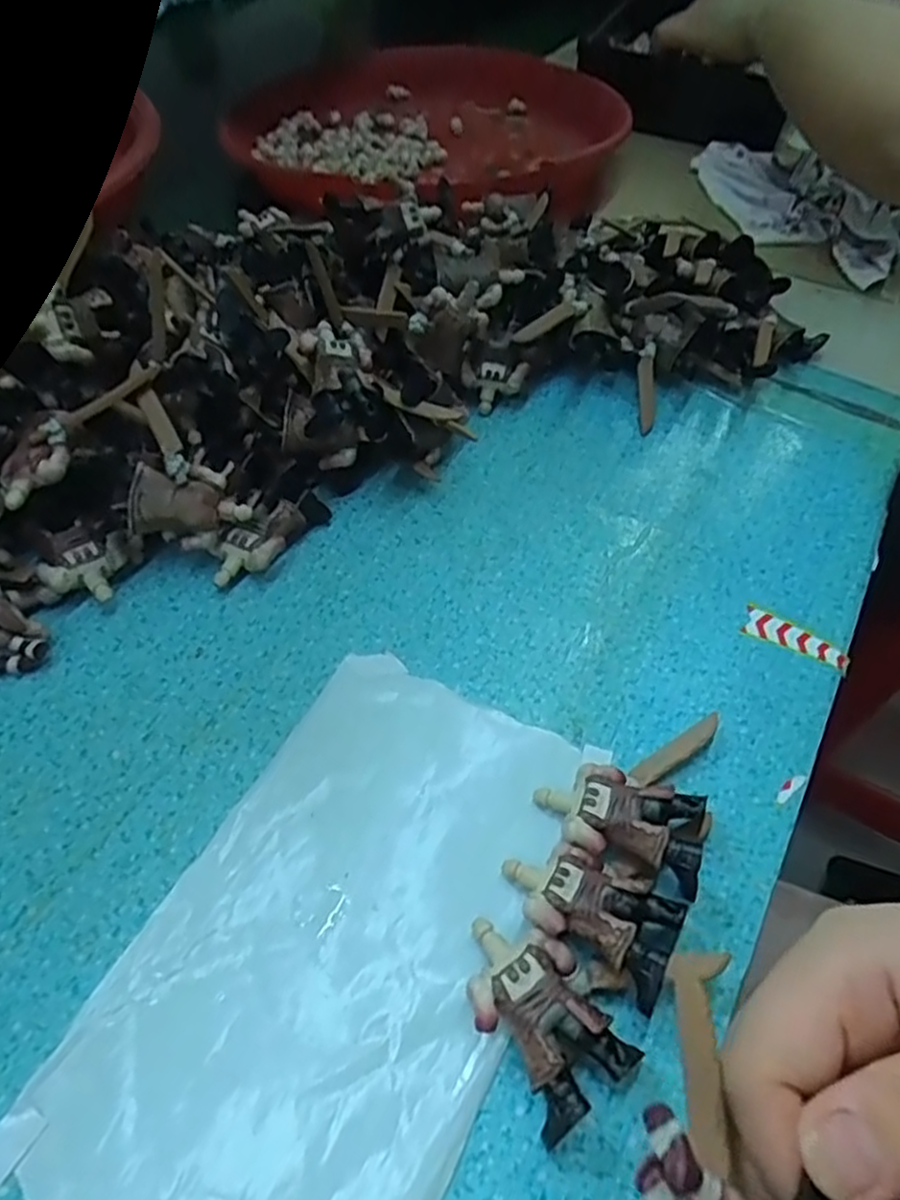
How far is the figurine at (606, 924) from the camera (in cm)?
24.1
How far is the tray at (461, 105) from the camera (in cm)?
54.3
